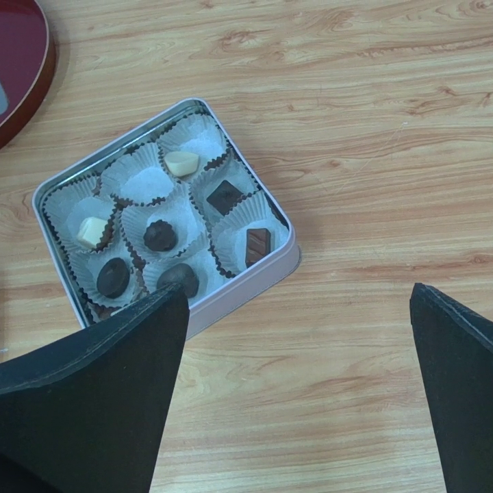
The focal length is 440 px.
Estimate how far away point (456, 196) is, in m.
0.405
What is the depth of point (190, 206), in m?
0.401
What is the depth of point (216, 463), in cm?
34.6
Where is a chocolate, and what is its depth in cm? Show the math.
Location: (114, 276)
Edge pixels: (105, 295), (123, 260)
Span in pixels = √((123 - 105)² + (295 - 260)²) = 39 px
True span ≈ 3.5 cm
Distance from the camera = focal length · true span / span in pixels = 440 · 3.5 / 39 = 39.5 cm
